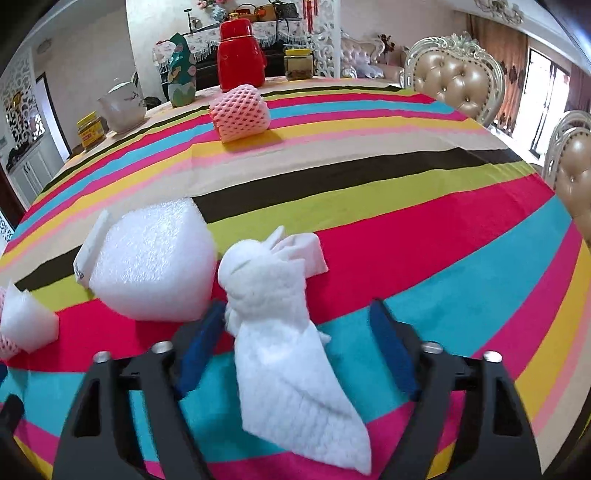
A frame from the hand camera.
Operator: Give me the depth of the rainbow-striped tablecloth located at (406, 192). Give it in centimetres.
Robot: 20.1 centimetres
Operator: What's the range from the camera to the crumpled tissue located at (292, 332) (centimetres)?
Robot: 8.8 centimetres
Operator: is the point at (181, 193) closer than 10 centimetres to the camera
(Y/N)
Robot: N
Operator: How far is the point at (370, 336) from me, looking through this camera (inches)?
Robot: 4.7 inches
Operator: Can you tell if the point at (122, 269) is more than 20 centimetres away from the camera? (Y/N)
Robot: N
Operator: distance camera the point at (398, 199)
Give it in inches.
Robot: 7.7 inches
